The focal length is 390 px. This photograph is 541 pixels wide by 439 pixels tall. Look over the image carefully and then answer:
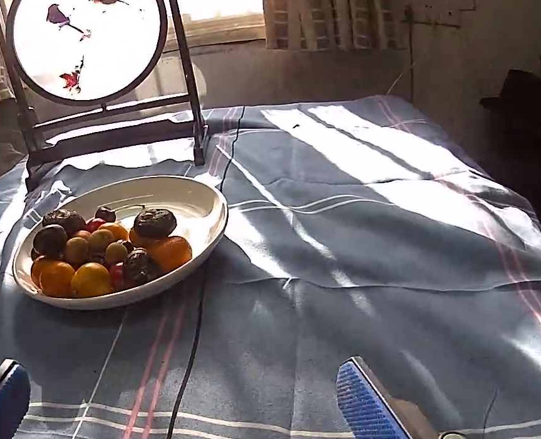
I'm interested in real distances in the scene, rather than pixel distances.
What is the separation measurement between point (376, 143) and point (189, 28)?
928 mm

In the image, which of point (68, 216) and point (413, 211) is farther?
point (413, 211)

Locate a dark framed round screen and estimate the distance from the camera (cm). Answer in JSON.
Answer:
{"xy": [88, 27], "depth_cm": 58.1}

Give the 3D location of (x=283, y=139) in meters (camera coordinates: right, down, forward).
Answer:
(0.027, -0.146, 0.705)

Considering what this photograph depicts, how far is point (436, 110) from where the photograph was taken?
1303 mm

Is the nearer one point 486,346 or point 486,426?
point 486,426

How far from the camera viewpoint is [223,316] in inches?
12.85

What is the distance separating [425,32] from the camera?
119.4 centimetres

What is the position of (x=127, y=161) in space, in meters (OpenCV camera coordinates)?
(-0.269, -0.116, 0.697)

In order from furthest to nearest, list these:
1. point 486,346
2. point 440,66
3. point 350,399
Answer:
point 440,66
point 486,346
point 350,399

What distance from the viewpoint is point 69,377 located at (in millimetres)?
267

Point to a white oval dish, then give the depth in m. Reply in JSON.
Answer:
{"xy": [182, 195], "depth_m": 0.494}

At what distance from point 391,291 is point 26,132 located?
2.322 feet

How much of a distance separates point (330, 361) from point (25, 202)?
585 mm

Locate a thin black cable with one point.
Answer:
(176, 406)

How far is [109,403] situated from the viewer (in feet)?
0.80

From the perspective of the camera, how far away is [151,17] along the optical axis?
60.2cm

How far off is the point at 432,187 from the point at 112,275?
0.41 m

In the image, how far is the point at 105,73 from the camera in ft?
2.07

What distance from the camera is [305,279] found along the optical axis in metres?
0.36
